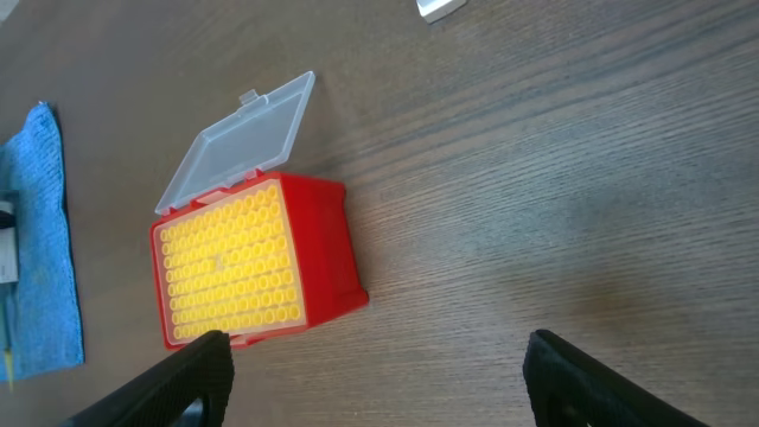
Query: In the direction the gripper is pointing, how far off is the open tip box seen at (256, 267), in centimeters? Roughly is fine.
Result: 10 centimeters.
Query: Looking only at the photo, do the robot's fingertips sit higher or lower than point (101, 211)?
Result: Lower.
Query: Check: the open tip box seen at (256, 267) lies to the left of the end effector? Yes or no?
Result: Yes.
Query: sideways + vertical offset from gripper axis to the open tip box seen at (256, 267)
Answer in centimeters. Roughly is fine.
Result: 7 centimeters left; 5 centimeters down.
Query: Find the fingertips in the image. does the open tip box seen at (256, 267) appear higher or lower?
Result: Higher.
